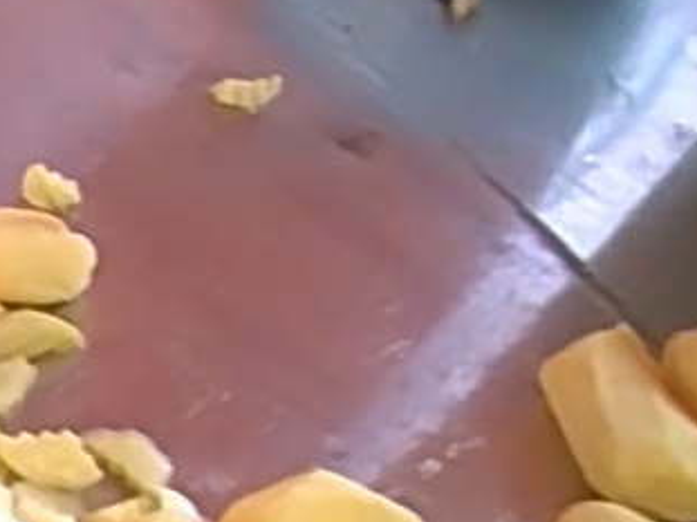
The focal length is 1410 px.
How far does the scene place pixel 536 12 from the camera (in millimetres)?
719

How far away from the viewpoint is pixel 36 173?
551mm

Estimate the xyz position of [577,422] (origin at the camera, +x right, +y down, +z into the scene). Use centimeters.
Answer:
(7.8, 5.5, 49.9)

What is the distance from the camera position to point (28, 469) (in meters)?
0.46

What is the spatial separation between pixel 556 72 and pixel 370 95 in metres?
0.10

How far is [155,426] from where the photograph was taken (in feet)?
1.63

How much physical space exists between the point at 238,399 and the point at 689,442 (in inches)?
6.06

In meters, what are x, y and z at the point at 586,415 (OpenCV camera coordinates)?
(0.080, 0.052, 0.497)

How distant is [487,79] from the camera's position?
2.382ft

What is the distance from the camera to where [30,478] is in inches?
18.00

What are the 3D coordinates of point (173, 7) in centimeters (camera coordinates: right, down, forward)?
(-16.3, -23.7, 129.4)

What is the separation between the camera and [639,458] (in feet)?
1.57

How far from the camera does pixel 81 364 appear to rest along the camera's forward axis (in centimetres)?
51.4

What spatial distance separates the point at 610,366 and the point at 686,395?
0.094 ft

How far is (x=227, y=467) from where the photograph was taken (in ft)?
1.60

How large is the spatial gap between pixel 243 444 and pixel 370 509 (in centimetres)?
7.4
